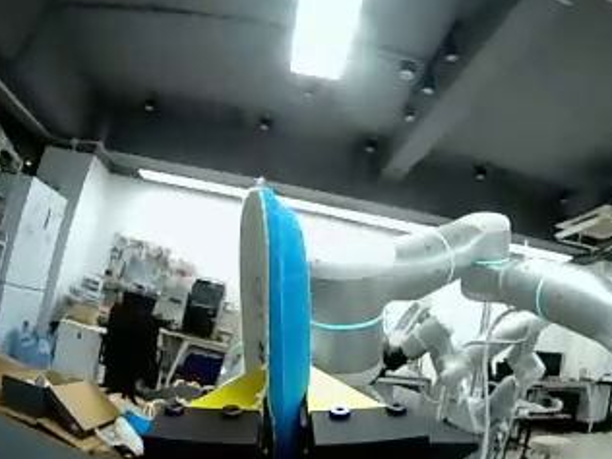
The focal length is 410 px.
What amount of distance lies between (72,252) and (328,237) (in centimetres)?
314.8

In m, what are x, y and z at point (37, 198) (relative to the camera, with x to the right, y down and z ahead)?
(-2.759, -0.308, 3.568)

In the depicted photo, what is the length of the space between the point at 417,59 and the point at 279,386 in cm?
358.8

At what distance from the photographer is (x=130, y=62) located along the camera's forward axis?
381.6 cm

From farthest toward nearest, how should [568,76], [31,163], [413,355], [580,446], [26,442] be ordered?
[31,163]
[580,446]
[568,76]
[413,355]
[26,442]

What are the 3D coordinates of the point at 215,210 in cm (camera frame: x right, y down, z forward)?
(-113.2, -24.4, 507.1)

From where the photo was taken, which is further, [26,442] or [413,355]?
[413,355]

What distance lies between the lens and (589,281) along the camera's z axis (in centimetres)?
45.1

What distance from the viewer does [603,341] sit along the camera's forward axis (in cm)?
40.8

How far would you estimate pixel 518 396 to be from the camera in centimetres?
153.0

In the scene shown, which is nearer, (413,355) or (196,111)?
(413,355)

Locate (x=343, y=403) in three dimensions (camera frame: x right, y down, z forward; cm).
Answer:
(0.9, 4.2, 9.3)

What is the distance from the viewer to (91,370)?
335.3 cm

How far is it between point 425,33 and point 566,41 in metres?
1.193

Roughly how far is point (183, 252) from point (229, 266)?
0.615 meters

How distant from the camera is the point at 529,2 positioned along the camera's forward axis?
1886 mm

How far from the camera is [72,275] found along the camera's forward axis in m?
4.357

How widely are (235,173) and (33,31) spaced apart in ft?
9.196

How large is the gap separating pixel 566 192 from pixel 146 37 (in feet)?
18.038

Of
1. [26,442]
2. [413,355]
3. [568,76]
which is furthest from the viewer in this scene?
[568,76]

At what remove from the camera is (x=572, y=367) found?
15.593 ft

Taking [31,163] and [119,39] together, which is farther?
[31,163]

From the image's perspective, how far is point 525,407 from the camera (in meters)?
1.924
